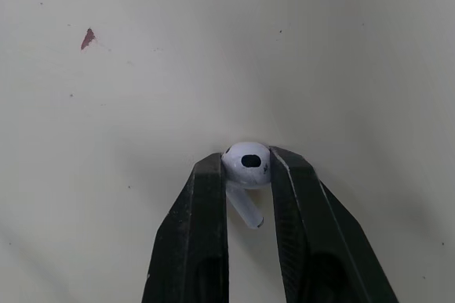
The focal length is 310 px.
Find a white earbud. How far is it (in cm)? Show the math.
Position in the image: (246, 160)
Opposite edges: (245, 142), (248, 226)
Size in pixels = sqrt((248 - 245)^2 + (226 - 142)^2) = 84 px
Real size: about 2.7 cm
Distance from the camera = focal length * real size / size in pixels = 310 * 2.7 / 84 = 10.0 cm
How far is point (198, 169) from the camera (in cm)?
8.0
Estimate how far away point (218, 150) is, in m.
0.105
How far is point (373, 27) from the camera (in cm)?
9.1
